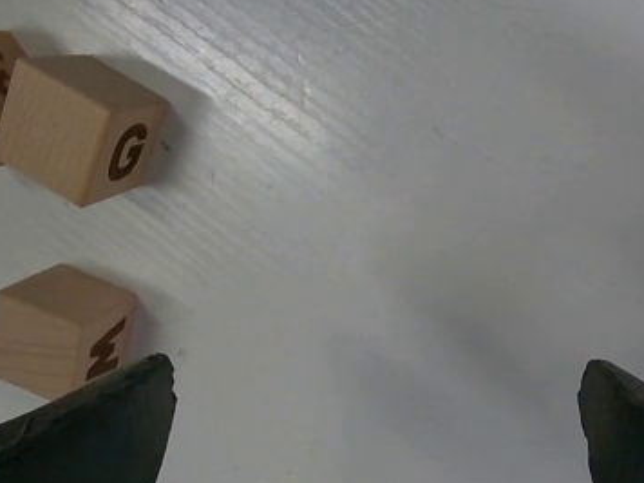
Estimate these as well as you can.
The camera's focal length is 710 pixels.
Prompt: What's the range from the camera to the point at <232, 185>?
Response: About 21.8 centimetres.

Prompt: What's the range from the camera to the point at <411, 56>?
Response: About 19.1 centimetres.

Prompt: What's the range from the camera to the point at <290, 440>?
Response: About 23.7 centimetres.

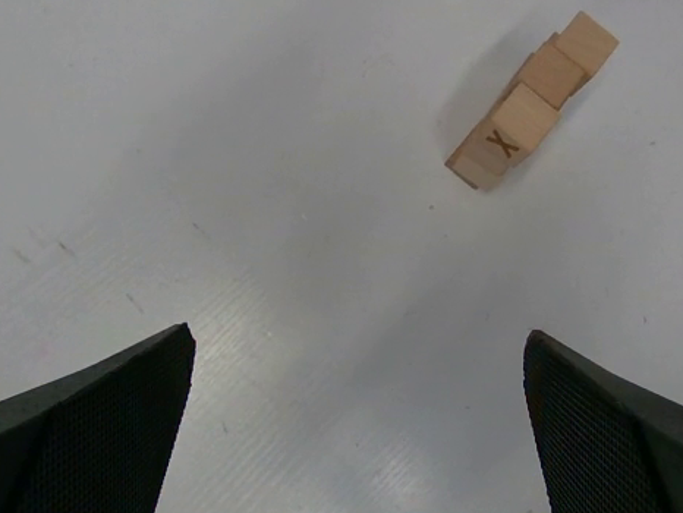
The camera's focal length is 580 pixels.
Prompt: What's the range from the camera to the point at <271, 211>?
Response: About 40.2 centimetres.

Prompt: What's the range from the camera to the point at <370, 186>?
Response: About 40.9 centimetres.

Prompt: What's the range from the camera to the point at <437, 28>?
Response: About 43.2 centimetres.

